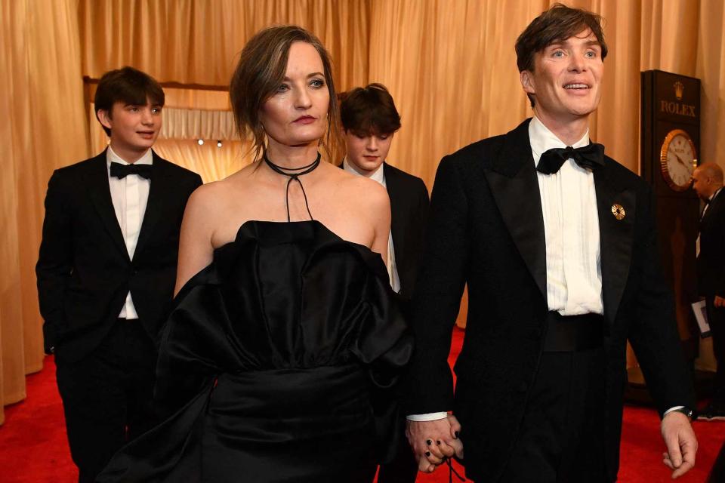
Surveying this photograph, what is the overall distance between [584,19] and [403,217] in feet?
4.17

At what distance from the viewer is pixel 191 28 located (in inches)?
364

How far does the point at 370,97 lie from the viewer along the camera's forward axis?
3.20 metres

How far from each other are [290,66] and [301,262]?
51 centimetres

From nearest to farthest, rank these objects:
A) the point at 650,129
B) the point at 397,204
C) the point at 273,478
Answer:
1. the point at 273,478
2. the point at 397,204
3. the point at 650,129

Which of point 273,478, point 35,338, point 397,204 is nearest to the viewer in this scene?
point 273,478

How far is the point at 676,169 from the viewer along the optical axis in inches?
194

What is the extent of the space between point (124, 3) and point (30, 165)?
11.9ft

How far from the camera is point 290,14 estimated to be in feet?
31.9

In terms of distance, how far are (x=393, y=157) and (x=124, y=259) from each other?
734cm

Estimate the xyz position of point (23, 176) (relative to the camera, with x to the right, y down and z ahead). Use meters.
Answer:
(-2.84, -0.55, 6.00)

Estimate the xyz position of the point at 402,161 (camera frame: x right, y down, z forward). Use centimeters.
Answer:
(54, -107, 964)

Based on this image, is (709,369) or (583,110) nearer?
(583,110)

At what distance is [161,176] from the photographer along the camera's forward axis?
309 cm

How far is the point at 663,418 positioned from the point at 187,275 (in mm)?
1312

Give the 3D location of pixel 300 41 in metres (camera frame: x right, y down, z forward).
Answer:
(-0.17, -0.53, 1.90)

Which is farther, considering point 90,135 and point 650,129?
point 90,135

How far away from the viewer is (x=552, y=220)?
1867mm

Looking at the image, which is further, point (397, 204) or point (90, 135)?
point (90, 135)

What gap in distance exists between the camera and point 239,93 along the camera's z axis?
1938mm

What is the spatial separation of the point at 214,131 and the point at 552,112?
8351mm

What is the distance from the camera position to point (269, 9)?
9.63 metres

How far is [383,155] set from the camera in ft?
10.3
